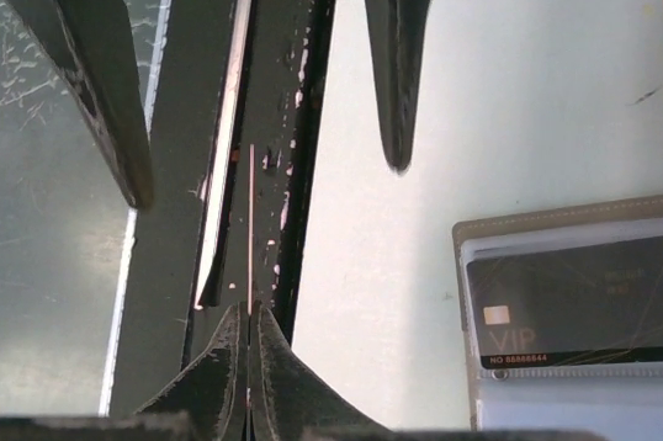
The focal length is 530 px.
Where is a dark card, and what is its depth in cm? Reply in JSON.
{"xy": [578, 307], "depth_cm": 24.1}
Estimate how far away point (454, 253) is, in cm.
28.4
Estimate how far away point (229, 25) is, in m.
0.37
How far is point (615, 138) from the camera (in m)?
0.26
